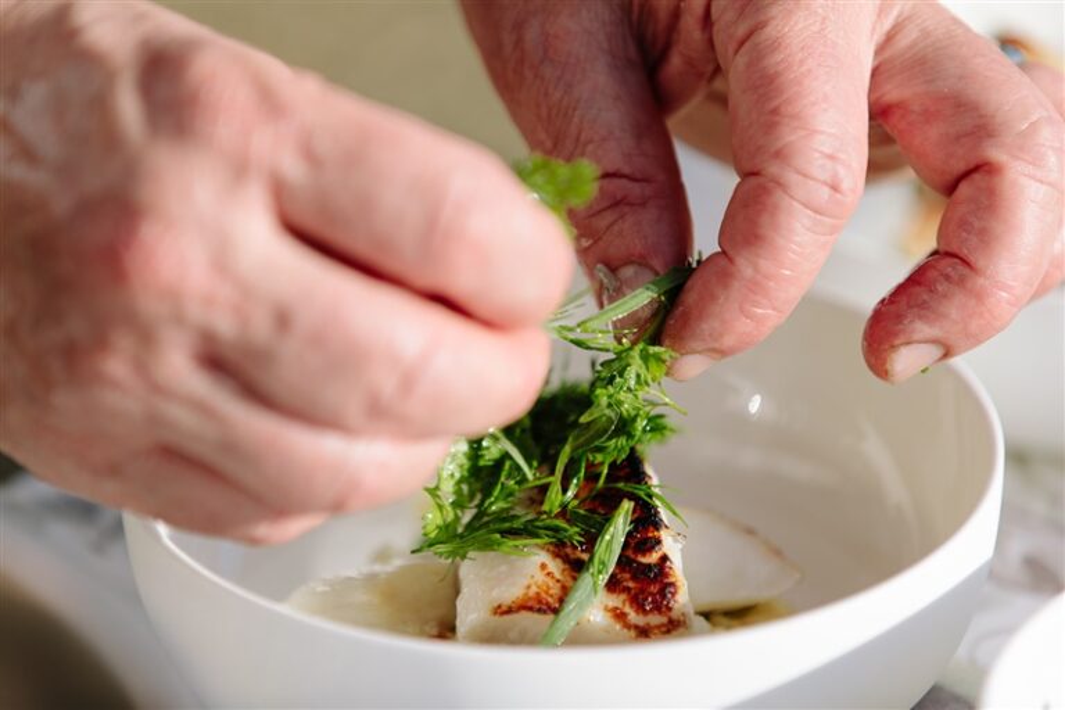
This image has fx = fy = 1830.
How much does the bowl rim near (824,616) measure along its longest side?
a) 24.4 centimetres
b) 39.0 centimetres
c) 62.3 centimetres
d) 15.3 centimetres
d)
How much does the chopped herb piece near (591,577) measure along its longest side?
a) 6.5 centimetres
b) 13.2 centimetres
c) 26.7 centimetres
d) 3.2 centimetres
d)
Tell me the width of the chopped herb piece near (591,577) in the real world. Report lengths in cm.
0.5 centimetres
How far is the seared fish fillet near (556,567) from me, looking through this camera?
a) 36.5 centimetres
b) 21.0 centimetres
a)
